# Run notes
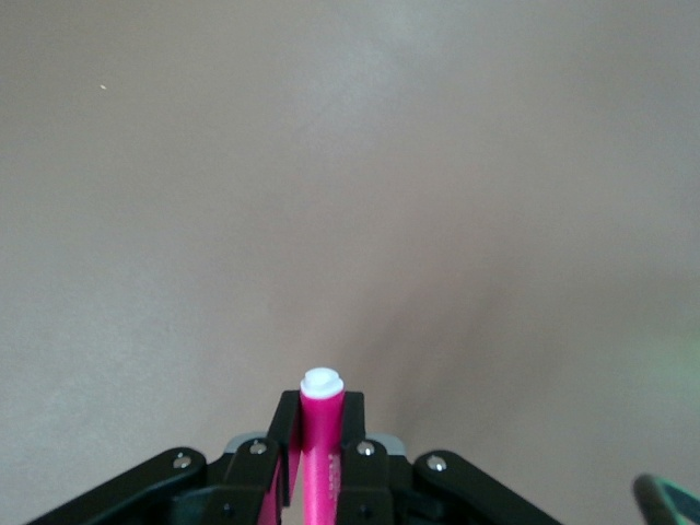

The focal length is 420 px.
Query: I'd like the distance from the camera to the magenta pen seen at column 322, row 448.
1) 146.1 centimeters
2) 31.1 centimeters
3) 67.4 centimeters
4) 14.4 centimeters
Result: 4)
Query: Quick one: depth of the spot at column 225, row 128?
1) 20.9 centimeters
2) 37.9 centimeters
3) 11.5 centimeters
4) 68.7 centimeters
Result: 2)
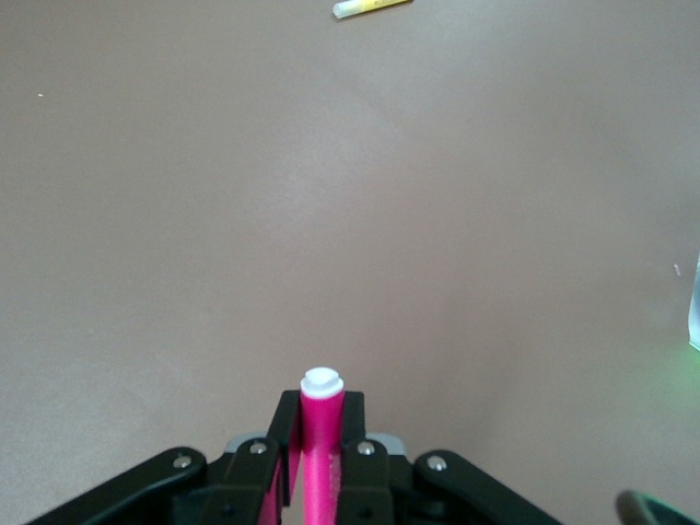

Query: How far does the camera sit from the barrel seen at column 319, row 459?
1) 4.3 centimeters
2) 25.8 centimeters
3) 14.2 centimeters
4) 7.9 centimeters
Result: 3)
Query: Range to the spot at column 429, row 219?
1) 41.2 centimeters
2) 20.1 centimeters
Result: 1)
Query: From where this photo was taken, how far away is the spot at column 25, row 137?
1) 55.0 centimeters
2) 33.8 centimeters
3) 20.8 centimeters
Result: 2)
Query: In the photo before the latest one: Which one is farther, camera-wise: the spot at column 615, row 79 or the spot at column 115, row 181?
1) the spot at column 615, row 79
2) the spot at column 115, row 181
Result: 1)
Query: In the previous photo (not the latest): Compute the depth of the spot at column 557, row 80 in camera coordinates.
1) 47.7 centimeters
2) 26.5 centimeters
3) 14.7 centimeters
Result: 1)
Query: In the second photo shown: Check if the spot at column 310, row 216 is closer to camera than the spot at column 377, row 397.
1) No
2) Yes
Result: 1)
